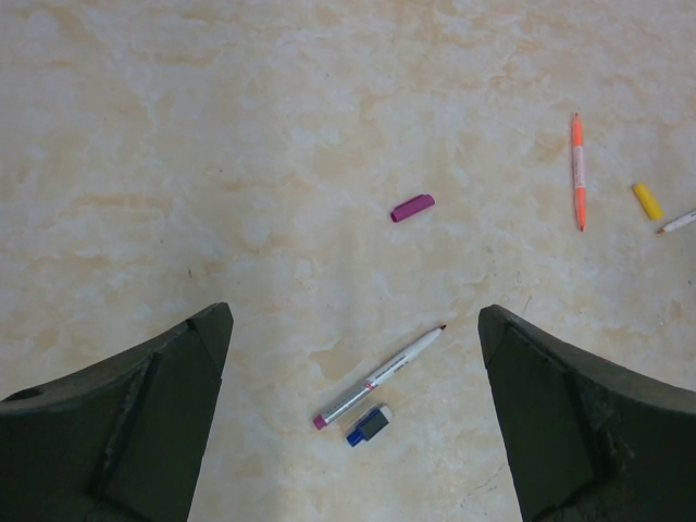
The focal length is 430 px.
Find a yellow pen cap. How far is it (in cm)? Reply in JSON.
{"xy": [650, 207], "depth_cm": 44.1}
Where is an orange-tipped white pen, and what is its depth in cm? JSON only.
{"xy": [579, 157], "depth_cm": 44.0}
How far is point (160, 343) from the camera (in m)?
0.105
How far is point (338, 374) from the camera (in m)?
0.339
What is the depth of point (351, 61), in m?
0.421
